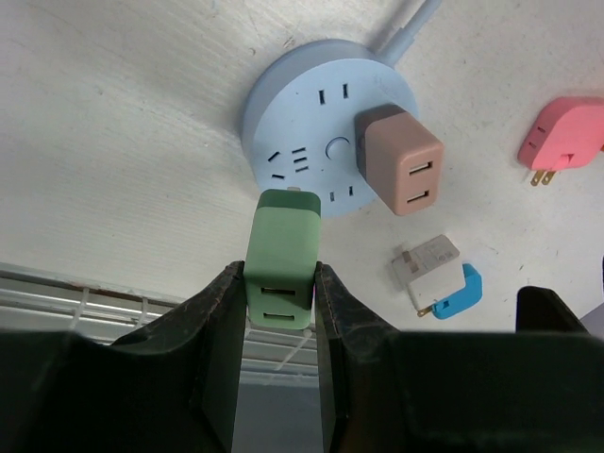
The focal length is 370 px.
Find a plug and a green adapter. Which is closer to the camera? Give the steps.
Plug: pixel (564, 139), depth ≈ 27.7 cm
Green adapter: pixel (279, 266), depth ≈ 13.3 cm
Comparison: 13.3 < 27.7
Closer: green adapter
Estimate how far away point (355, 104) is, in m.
0.194
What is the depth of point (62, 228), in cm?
22.8
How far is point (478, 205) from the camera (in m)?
0.326
